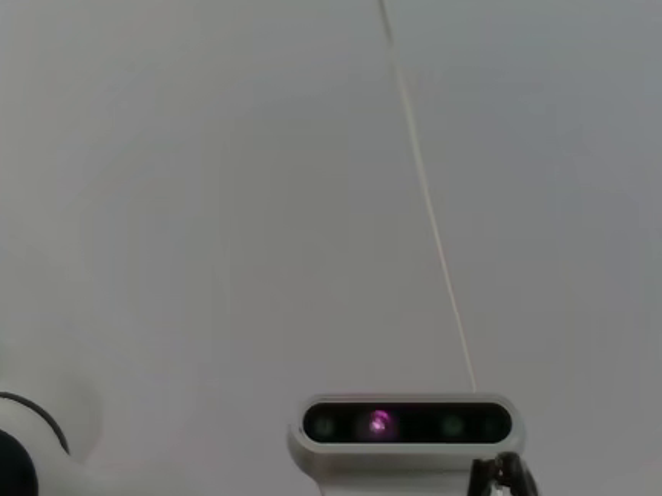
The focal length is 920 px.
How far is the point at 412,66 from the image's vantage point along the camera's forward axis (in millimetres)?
819

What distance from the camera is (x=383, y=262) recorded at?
81.3cm

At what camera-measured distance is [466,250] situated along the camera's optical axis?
0.812 meters

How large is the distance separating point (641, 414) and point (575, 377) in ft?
0.214

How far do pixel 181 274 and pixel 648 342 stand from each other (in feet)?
1.356

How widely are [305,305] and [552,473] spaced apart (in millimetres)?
263

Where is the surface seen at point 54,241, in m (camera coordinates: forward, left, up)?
(0.816, 0.239, 0.006)

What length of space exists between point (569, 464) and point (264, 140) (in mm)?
391

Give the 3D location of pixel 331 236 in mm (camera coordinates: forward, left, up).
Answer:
(815, -1, 10)

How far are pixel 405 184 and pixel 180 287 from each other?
21.7 centimetres

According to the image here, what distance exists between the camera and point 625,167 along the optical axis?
0.811 m

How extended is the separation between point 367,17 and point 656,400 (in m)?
0.420

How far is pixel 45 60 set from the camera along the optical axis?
82.2cm

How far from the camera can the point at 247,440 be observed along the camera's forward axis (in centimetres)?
81.1

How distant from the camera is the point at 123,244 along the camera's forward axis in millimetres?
816

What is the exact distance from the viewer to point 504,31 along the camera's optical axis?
0.818 metres

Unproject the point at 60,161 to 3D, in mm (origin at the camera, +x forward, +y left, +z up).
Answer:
(819, 234, 74)

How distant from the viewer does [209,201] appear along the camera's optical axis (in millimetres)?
817
